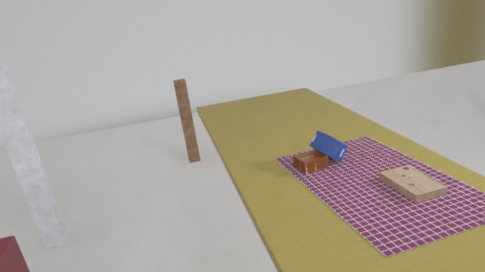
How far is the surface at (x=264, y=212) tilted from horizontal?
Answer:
About 0 degrees
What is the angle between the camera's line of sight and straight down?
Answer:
About 71 degrees
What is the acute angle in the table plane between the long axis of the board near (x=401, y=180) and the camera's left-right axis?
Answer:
About 74 degrees
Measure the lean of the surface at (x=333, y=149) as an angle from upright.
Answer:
About 0 degrees
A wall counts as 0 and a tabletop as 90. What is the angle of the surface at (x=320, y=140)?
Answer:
About 38 degrees
